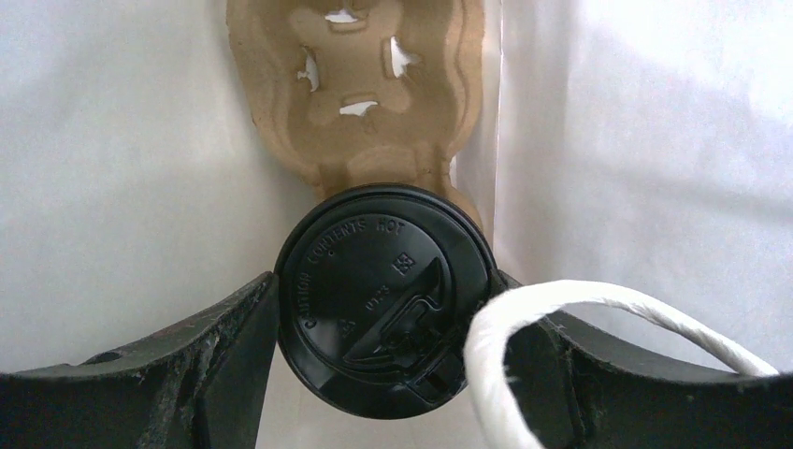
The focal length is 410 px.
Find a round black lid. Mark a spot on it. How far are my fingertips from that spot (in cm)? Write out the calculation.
Where the fingertips would meet: pixel (386, 283), depth ≈ 14.9 cm
Round black lid: pixel (386, 266), depth ≈ 12.4 cm
Ahead = object depth − fingertip depth = 12.4 − 14.9 = -2.5 cm
Right of the fingertips ≈ 0.1 cm
Down from the fingertips ≈ -0.9 cm
Straight-line distance = √(ahead² + right² + down²) = √((-2.5)² + 0.1² + (-0.9)²) = 2.7 cm
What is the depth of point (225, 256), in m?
0.227
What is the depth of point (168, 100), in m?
0.193
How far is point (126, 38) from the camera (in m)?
0.180
